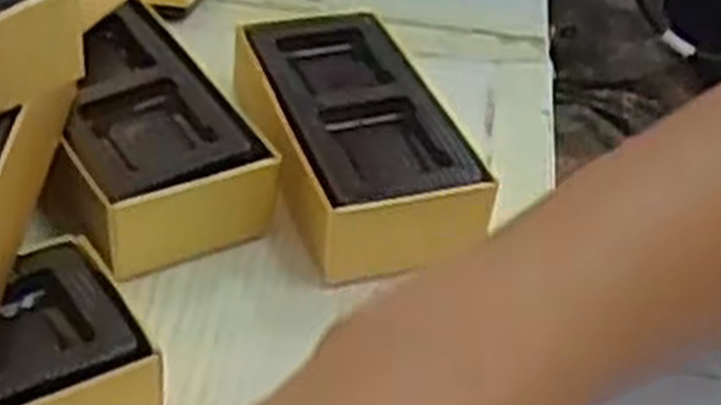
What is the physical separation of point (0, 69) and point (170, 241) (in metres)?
0.085

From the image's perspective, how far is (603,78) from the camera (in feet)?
2.648

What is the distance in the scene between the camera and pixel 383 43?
446 millimetres

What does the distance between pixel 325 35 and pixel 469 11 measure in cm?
10.5

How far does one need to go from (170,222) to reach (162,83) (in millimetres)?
55

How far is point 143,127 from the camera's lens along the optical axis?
39.6 centimetres

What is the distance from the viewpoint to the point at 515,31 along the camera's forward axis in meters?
0.520

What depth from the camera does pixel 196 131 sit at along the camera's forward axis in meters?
0.393

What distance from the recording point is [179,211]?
375 millimetres

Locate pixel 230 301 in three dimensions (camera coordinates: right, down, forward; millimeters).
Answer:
(-40, 30, 380)

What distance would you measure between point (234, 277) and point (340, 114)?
68 millimetres

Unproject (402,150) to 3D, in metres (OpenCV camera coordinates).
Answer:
(0.014, -0.018, 0.404)

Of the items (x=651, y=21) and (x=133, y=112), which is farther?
(x=651, y=21)

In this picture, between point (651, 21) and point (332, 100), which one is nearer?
point (332, 100)

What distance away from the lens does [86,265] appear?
1.132 ft

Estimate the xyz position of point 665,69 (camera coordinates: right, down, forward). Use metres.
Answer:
(0.199, -0.087, 0.786)

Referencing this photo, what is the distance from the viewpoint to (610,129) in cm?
81.0

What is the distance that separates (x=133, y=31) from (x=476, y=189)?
14.6cm

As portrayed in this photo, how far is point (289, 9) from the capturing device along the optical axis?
0.522 m

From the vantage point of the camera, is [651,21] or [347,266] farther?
[651,21]

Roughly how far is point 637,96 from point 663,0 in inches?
2.69
